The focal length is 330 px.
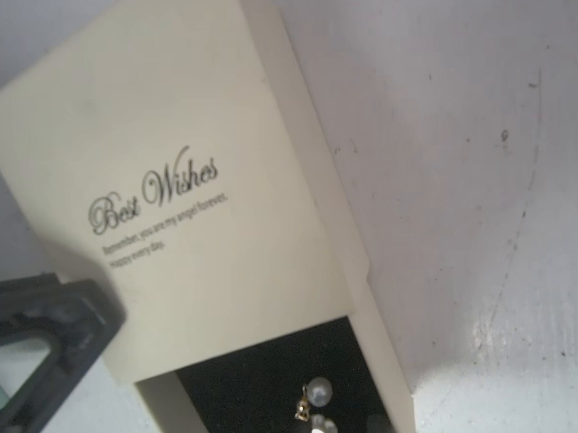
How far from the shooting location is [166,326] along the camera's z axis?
0.091 metres

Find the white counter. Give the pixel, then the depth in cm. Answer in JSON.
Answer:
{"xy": [537, 94], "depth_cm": 8.6}

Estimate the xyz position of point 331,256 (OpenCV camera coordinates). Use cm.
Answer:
(1.0, 0.9, 7.6)

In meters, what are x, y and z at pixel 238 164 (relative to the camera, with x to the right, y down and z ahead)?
(-0.012, -0.011, 0.077)

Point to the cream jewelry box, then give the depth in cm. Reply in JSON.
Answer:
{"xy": [156, 156], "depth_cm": 8.2}

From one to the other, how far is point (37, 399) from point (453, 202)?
0.126 metres

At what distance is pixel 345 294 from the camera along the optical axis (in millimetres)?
77

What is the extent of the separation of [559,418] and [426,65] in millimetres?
114

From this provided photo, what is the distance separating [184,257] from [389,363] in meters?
0.070

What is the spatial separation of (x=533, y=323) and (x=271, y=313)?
0.083 metres

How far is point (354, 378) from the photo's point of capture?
0.110 metres

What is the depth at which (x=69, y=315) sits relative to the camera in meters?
0.088

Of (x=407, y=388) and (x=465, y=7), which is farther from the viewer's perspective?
(x=407, y=388)

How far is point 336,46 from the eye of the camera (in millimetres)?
97

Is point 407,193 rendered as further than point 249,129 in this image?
Yes

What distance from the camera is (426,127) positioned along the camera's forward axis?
95 mm

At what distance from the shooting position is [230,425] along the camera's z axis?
12.6cm

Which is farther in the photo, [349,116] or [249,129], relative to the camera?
[349,116]

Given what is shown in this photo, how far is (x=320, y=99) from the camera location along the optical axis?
0.101 metres
